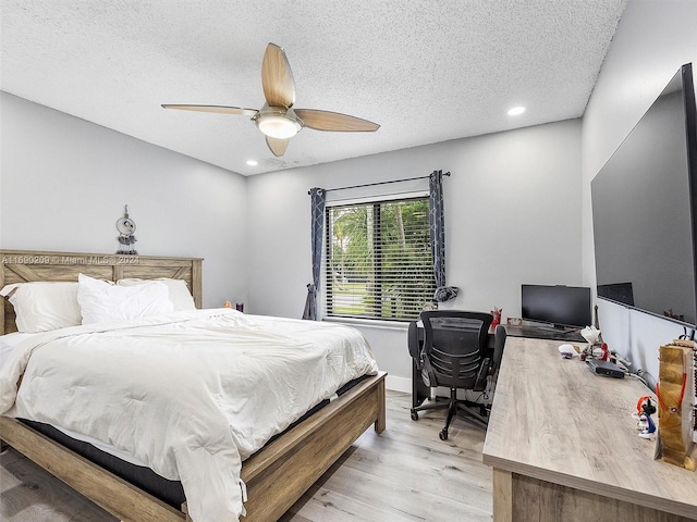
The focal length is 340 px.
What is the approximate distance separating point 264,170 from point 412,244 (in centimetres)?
226

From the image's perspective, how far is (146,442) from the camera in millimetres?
1370

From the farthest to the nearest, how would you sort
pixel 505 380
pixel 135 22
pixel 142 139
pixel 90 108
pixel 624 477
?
pixel 142 139, pixel 90 108, pixel 135 22, pixel 505 380, pixel 624 477

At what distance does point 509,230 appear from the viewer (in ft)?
10.8

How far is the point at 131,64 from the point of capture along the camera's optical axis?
225 cm

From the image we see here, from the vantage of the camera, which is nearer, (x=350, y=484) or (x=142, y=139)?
(x=350, y=484)

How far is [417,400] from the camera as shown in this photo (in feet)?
10.3

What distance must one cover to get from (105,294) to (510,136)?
3.88 metres

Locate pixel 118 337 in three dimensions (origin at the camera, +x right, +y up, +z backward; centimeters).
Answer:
(-141, -47, -206)

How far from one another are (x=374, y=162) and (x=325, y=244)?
1.17 m

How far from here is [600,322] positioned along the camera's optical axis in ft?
8.28

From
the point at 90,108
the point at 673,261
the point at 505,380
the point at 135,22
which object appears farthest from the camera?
the point at 90,108

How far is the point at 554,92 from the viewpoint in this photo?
2.62m

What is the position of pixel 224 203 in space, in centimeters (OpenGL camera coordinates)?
(-165, 76, -450)

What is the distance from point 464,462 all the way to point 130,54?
137 inches

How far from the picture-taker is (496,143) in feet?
11.0

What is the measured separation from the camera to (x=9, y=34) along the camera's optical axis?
1960mm

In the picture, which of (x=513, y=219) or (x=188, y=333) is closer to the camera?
(x=188, y=333)

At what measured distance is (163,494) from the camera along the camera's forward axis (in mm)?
1420

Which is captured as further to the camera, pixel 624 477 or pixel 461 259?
pixel 461 259

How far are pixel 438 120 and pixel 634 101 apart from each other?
165cm

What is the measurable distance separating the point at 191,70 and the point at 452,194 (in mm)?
2559

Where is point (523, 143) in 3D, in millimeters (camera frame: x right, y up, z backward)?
(1680, 1136, -3248)
